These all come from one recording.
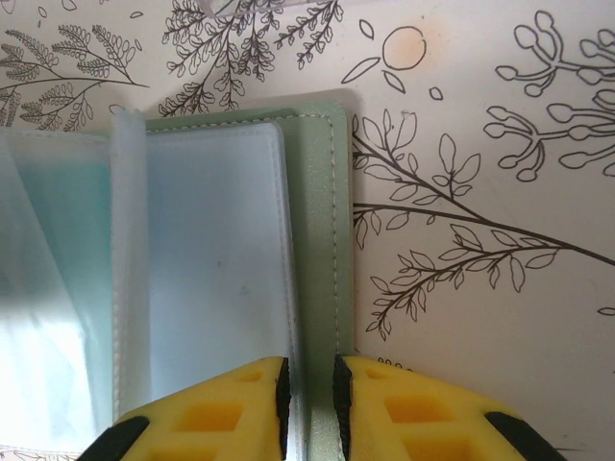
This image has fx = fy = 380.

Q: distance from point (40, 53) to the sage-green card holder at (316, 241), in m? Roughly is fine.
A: 0.12 m
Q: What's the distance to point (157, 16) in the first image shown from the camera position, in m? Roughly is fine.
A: 0.10 m
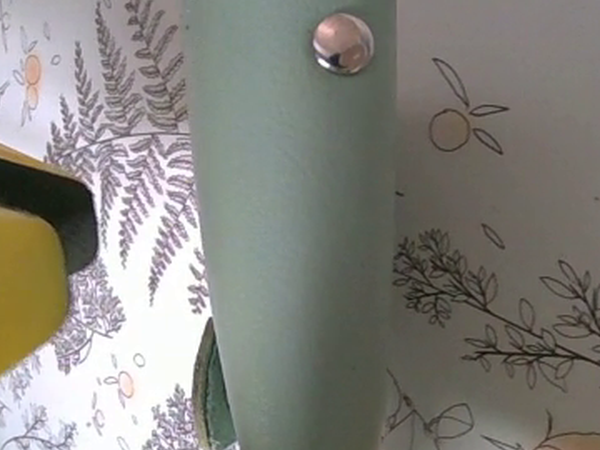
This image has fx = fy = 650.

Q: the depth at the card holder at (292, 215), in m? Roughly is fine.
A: 0.06 m
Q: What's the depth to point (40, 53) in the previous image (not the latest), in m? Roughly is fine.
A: 0.12 m
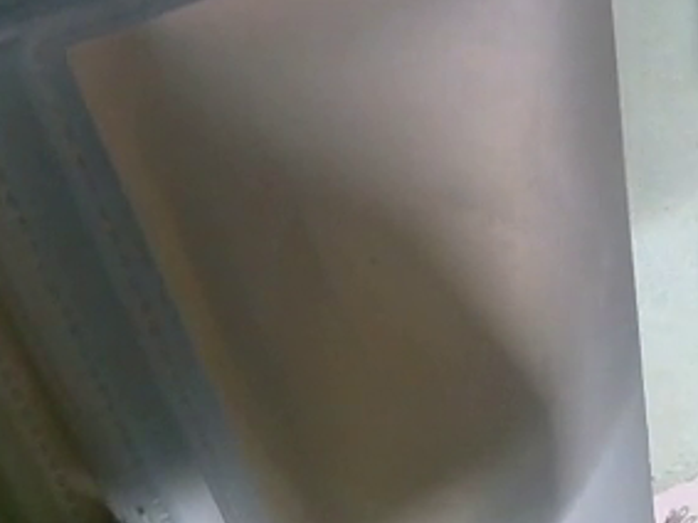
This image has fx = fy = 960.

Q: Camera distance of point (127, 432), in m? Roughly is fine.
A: 0.09 m
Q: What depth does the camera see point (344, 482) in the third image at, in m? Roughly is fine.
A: 0.09 m
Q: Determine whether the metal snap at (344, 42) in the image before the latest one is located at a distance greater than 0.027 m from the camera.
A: yes
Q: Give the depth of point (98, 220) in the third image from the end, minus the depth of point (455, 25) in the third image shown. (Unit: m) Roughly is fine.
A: 0.03 m
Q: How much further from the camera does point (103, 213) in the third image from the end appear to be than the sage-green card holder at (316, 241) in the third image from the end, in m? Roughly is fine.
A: 0.02 m
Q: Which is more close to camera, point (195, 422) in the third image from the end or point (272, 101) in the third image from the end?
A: point (195, 422) in the third image from the end
